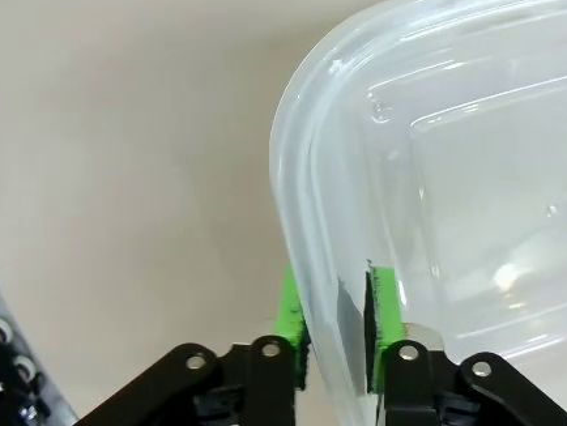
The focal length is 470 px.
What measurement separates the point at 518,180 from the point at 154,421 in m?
0.176

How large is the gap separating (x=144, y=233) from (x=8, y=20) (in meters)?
0.121

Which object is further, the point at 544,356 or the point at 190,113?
the point at 544,356

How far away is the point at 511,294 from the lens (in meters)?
0.213

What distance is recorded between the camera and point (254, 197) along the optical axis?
0.204 meters

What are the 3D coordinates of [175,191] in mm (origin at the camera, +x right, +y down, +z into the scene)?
(-48, -9, 206)

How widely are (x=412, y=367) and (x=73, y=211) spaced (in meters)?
0.174

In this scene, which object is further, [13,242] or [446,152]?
[13,242]

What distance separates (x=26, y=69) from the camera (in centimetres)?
19.1

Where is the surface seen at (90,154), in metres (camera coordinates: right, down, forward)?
(-0.088, -0.025, 0.202)

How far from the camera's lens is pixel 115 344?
237 mm

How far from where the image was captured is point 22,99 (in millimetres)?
195

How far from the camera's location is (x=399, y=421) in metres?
0.086

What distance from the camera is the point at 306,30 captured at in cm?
17.9

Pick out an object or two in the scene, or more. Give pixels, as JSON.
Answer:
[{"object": "tub", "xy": [324, 85]}]

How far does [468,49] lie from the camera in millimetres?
174

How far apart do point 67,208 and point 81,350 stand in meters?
0.084

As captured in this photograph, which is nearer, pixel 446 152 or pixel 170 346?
pixel 446 152
